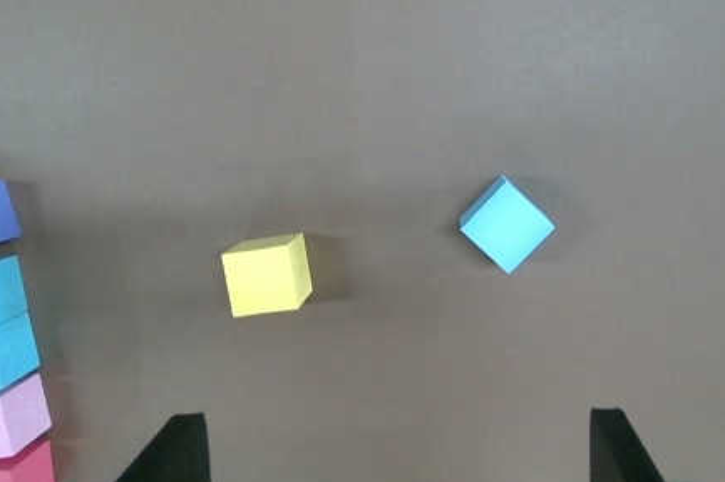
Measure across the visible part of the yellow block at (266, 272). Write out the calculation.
Physical span: about 6.8 cm
Endpoints: (261, 239), (273, 312)
Span in pixels = sqrt((273 - 261)^2 + (312 - 239)^2) = 74 px
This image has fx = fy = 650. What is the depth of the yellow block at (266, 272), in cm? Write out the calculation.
Distance from the camera = focal length * physical span / span in pixels = 650 * 6.8 / 74 = 59.7 cm
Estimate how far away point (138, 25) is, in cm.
62.1
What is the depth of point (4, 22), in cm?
62.6
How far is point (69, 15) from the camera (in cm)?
62.3
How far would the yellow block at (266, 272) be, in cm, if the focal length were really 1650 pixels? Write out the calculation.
Distance from the camera = focal length * physical span / span in pixels = 1650 * 6.8 / 74 = 151.6 cm
